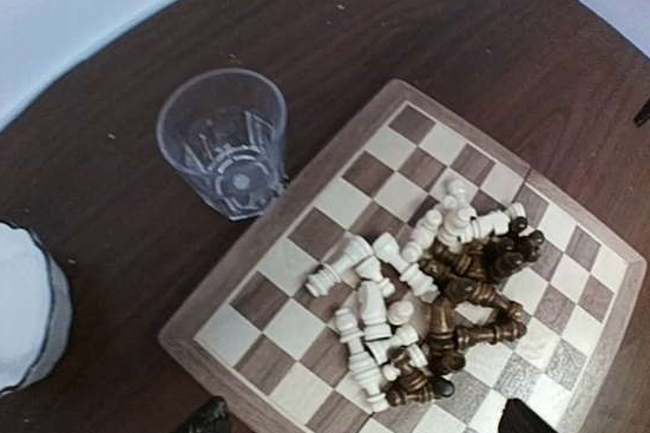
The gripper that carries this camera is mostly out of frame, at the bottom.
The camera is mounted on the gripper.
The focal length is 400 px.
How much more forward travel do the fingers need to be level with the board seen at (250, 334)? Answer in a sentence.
Along the gripper's pointing direction, the board seen at (250, 334) lies ahead of the fingertips by 0.129m.

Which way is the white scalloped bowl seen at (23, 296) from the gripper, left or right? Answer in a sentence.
In the photo, the white scalloped bowl seen at (23, 296) is found to the left of the gripper.

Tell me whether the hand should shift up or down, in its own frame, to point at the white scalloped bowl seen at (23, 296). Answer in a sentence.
In the gripper's own frame, pointing straight at the white scalloped bowl seen at (23, 296) requires the gripper to move down.

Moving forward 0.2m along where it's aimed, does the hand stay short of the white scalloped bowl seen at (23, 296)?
No.

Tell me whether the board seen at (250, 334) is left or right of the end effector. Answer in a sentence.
In this image, the board seen at (250, 334) sits on the gripper's left.

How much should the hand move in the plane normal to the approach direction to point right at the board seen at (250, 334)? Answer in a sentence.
In gripper coordinates, pointing the fingers straight at the board seen at (250, 334) calls for a shift of 0.075m to the left and 0.085m down.

